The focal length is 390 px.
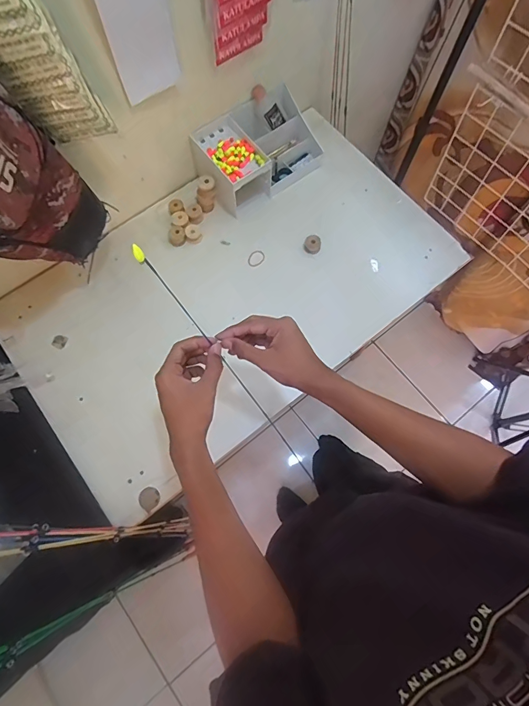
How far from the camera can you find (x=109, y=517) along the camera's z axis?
620mm

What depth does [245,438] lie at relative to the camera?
66.0cm

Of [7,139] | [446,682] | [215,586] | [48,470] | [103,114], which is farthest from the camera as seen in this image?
[48,470]

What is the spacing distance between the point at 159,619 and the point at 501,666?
50.89 inches

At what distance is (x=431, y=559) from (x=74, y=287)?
725 millimetres

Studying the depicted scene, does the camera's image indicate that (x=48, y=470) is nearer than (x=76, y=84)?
No

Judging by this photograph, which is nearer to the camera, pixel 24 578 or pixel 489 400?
pixel 24 578

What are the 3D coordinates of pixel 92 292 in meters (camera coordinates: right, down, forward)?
(-0.333, -0.117, 0.750)

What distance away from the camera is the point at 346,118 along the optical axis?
32.88 inches

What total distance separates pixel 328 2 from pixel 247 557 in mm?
853

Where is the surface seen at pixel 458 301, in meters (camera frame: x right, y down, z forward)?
(0.641, -0.169, 1.282)

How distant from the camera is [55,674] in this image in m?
1.094

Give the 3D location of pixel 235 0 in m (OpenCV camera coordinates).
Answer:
(-0.042, -0.510, 0.563)

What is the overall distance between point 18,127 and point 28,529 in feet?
1.838

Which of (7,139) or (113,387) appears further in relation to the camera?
(113,387)

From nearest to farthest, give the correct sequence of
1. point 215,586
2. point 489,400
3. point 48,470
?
point 215,586 → point 48,470 → point 489,400

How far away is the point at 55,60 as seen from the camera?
0.441 m

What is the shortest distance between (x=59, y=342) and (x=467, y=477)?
0.673 m

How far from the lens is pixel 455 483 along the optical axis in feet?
1.282

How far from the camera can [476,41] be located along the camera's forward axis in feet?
2.782

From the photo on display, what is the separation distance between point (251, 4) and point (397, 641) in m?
0.801

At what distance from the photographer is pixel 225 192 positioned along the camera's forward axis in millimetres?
754

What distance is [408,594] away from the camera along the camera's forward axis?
303 mm
